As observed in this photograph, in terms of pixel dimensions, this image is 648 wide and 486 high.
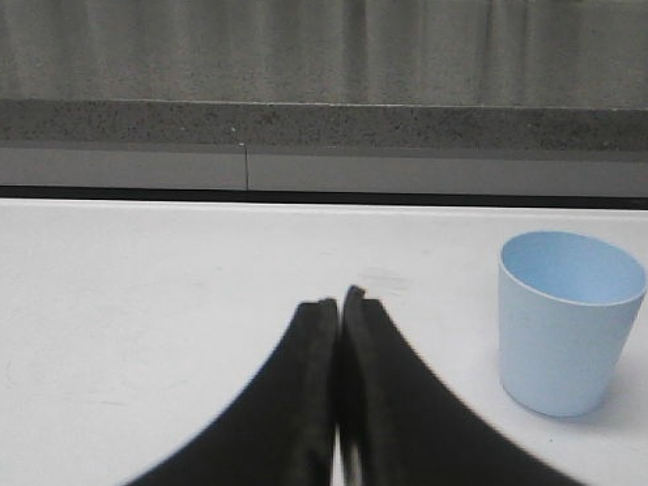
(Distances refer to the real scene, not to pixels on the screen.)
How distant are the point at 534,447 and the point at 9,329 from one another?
1.078 feet

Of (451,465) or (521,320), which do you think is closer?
(451,465)

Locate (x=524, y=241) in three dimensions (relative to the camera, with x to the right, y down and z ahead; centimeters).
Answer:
(11.8, -0.1, 37.5)

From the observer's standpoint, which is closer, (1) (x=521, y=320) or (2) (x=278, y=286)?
(1) (x=521, y=320)

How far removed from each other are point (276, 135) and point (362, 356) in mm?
478

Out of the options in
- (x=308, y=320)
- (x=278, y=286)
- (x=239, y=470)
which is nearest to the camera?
(x=239, y=470)

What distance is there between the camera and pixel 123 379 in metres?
0.386

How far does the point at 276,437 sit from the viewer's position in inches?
2.96

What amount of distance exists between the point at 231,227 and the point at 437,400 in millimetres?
481

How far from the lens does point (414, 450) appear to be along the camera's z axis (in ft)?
0.233

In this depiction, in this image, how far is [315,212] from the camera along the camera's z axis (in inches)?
22.79

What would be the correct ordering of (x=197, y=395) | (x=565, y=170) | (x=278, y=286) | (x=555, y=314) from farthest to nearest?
(x=565, y=170) → (x=278, y=286) → (x=197, y=395) → (x=555, y=314)

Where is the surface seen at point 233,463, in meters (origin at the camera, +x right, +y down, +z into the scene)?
(-0.009, 0.023, 0.069)

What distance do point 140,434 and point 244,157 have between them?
29.5 cm

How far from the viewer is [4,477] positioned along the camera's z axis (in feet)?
1.066

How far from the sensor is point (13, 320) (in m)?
0.437

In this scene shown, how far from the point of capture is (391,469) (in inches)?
2.68

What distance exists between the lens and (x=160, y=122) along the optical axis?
558 mm

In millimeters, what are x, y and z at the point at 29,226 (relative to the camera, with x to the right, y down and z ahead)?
(-250, -15, 553)

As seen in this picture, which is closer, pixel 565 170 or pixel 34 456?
pixel 34 456

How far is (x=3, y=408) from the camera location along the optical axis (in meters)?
0.367

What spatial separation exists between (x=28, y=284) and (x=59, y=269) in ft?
0.082

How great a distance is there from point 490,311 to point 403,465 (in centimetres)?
39.6
